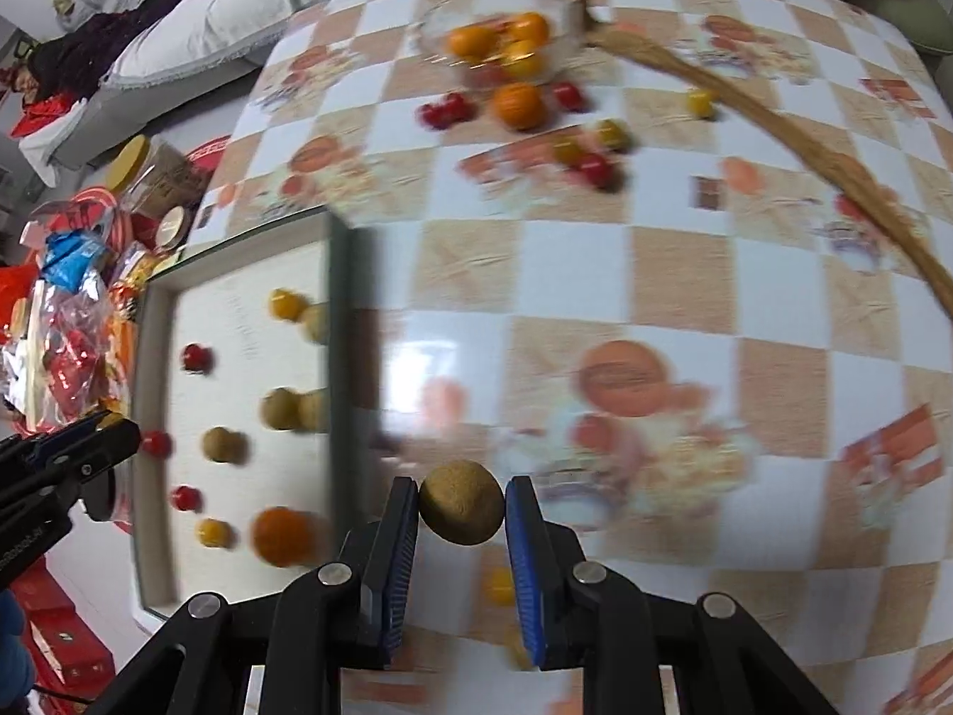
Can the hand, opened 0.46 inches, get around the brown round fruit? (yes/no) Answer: no
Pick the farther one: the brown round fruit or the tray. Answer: the tray
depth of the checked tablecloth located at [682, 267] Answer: around 8.8 inches
